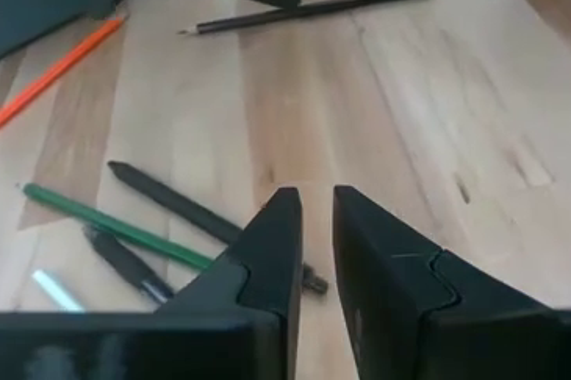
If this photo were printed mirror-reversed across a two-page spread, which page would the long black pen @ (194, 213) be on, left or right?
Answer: right
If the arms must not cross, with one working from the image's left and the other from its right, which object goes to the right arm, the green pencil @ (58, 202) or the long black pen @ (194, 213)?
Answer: the long black pen
